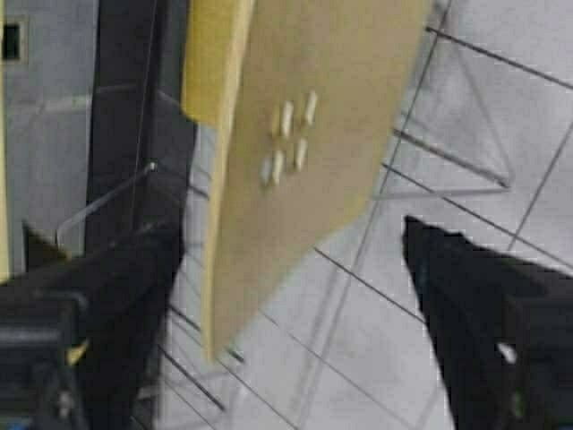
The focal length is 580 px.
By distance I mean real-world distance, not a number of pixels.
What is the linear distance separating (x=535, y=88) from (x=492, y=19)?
133 mm

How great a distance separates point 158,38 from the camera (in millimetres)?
1359

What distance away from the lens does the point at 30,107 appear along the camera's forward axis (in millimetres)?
1176

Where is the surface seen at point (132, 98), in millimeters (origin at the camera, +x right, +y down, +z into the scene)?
(-430, -246, 1381)

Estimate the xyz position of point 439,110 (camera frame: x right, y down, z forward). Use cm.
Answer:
(23.0, -16.4, 103.9)

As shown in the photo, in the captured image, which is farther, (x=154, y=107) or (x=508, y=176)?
(x=154, y=107)

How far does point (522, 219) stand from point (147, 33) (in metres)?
0.913

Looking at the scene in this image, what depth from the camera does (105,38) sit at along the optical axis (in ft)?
4.145

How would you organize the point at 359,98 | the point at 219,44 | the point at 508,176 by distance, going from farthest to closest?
the point at 508,176 > the point at 219,44 > the point at 359,98

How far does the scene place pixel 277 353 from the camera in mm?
1503

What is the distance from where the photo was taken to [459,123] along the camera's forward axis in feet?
3.382

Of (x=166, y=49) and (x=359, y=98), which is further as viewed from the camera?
(x=166, y=49)

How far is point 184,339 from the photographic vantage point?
67.39 inches

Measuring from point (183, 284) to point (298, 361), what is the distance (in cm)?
40.9

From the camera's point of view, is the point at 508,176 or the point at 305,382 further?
the point at 305,382

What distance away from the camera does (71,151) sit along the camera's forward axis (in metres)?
1.309

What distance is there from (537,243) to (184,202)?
873 mm

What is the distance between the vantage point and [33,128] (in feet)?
3.949

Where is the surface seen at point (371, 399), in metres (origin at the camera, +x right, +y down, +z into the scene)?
(0.140, 0.468, 1.354)

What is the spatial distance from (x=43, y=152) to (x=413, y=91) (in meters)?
0.797

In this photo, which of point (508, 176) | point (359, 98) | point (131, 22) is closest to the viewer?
point (359, 98)

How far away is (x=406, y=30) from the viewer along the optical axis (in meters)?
0.522

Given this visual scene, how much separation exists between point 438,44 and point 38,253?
911mm
